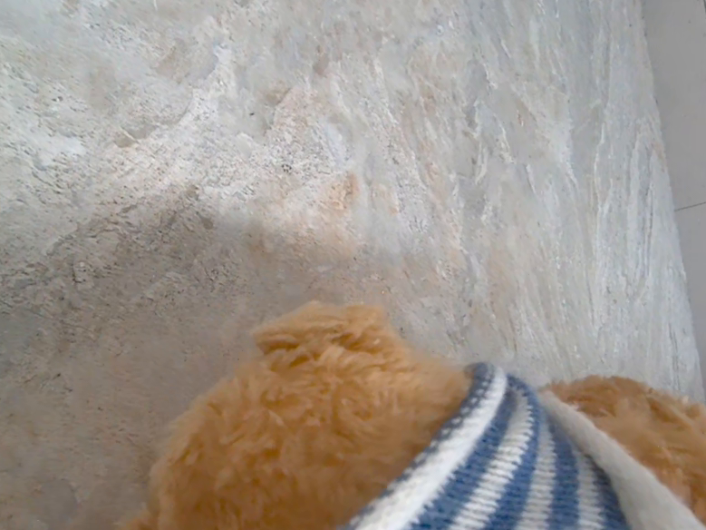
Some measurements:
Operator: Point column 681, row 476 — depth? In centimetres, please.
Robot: 18.8 cm
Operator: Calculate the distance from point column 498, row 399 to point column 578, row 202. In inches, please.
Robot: 17.3 in
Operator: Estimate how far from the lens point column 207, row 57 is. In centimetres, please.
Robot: 26.9 cm
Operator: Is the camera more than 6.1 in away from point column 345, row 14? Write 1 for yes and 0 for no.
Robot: 1
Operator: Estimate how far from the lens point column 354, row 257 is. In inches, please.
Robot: 12.6 in
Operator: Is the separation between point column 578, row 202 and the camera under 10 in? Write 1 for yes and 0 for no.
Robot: 0
